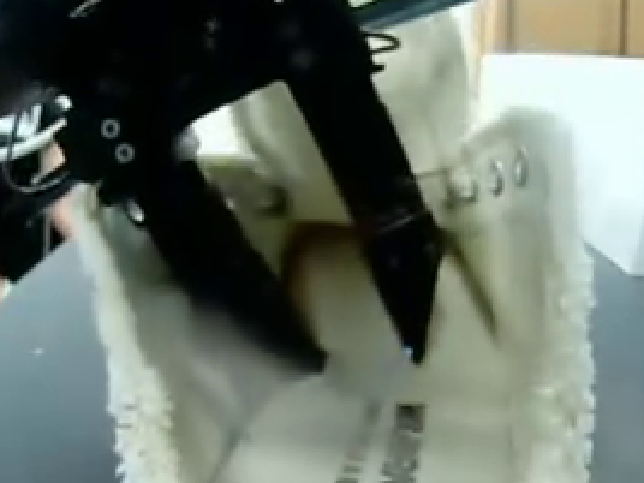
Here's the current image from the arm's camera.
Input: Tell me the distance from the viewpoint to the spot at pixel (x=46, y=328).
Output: 8.9in.
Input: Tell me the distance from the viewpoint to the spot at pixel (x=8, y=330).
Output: 8.8in.
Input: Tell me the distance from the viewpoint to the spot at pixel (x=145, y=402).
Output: 3.4in.
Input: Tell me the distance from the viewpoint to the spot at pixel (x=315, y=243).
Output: 6.5in.
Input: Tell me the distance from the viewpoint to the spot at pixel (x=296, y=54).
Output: 4.4in.
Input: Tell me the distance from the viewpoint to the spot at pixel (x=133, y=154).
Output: 4.7in.
